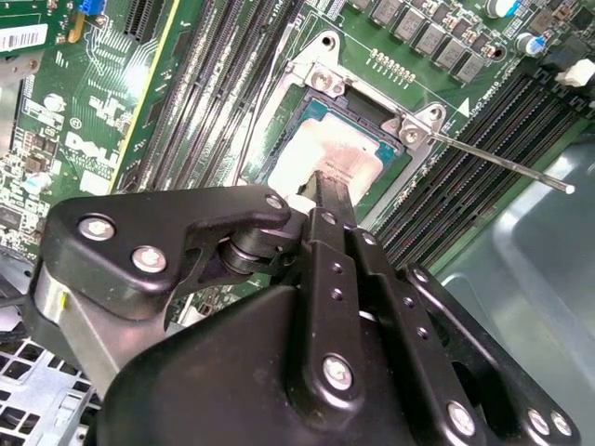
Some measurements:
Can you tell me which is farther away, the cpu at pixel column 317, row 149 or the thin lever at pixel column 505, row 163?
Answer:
cpu
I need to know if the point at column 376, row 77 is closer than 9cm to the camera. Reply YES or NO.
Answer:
NO.
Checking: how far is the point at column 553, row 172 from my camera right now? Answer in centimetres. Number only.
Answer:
17.4
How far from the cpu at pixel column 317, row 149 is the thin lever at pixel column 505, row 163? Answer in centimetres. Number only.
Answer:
7.5
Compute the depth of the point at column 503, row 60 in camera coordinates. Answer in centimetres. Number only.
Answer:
15.0
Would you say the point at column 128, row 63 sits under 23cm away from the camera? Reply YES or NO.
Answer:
YES.
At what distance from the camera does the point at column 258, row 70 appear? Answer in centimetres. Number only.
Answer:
15.4
